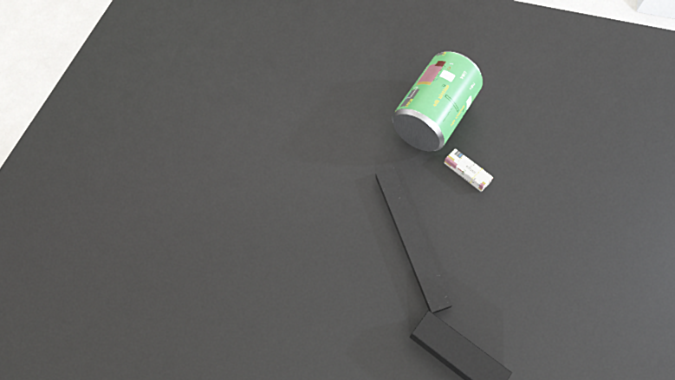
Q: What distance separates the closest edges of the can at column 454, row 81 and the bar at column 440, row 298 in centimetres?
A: About 4.4 cm.
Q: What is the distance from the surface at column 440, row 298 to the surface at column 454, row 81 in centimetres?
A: About 25.9 cm.
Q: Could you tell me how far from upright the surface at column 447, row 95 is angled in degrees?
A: About 67°.
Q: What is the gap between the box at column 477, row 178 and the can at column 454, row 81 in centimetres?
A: About 1.4 cm.
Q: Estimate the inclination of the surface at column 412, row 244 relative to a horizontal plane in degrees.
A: About 0°.
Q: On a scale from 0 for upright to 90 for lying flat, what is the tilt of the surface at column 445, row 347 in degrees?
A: About 90°.
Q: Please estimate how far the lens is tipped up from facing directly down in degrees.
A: About 26°.
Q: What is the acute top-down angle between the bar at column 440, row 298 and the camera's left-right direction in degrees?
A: About 72°.
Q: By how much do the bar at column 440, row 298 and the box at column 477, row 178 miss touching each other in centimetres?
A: About 6.6 cm.
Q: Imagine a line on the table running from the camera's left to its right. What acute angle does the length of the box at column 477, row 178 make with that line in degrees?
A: About 45°.
